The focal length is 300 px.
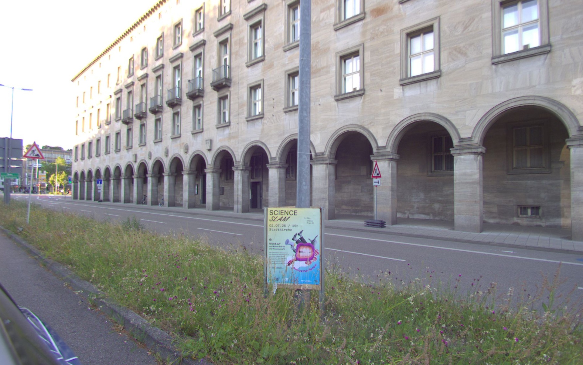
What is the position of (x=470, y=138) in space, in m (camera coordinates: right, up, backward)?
(7.41, 1.68, -12.22)

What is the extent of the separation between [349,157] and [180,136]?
16.0 metres

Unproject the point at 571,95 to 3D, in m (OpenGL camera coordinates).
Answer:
(9.66, 2.82, -10.27)

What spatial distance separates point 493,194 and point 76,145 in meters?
57.5

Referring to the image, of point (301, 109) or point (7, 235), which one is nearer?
point (301, 109)

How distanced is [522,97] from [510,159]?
401cm

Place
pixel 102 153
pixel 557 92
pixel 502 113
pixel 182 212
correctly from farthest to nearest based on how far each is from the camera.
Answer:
pixel 102 153
pixel 182 212
pixel 502 113
pixel 557 92

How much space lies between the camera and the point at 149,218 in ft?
61.4

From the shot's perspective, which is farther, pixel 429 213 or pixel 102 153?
pixel 102 153

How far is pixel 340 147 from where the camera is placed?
2019cm

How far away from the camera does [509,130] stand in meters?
14.2

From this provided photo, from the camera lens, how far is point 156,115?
102 feet

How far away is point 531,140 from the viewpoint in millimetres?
13881

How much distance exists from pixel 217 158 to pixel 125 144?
719 inches

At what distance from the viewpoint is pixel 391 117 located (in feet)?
47.3

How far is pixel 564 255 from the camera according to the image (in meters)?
8.59

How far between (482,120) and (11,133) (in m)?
29.2

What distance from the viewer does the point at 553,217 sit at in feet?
43.0

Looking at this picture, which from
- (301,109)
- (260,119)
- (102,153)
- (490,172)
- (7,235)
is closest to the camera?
(301,109)

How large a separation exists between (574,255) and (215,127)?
21531 mm

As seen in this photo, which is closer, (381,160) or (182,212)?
(381,160)

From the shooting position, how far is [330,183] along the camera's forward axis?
55.5 feet

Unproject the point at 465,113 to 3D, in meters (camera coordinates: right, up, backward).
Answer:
(7.30, 2.70, -12.42)
